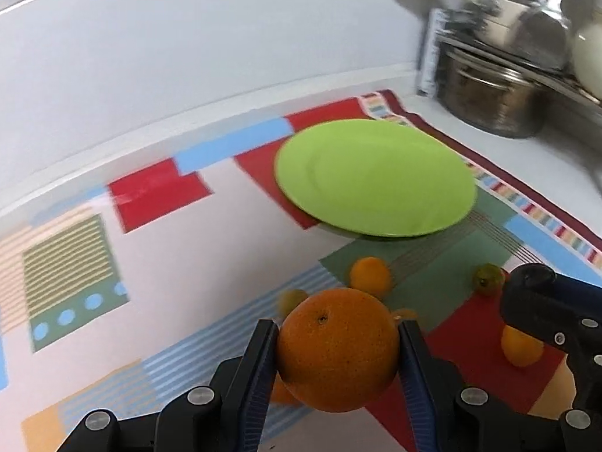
**Is it a mistake to think the steel pot at (494, 99) is smaller in real life than the orange at (339, 341)?**
yes

**Suppose the steel pot at (494, 99) gets bumped rightward in the photo. Does that move it toward the centre?**
no

**Shooting from very close at one fixed distance, which of the steel pot at (494, 99) or the orange at (339, 341) would need fewer photos stitched together to cover all of it?**
the orange

